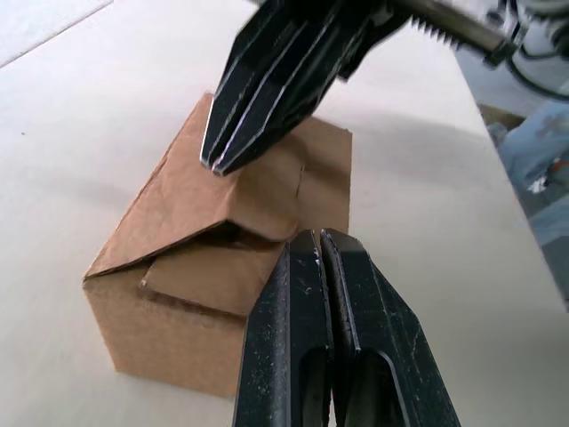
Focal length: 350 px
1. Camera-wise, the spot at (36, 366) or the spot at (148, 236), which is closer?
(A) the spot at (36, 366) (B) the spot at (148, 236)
B
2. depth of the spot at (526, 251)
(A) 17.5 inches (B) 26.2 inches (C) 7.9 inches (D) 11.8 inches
C
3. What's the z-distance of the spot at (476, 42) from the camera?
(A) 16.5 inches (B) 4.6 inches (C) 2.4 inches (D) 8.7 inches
B
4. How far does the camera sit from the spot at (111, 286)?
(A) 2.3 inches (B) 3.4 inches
B
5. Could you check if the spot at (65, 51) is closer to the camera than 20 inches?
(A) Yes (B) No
A
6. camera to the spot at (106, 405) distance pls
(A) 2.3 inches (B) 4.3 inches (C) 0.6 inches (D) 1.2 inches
B
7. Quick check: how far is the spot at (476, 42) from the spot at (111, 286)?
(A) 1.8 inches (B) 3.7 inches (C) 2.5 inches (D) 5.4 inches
D
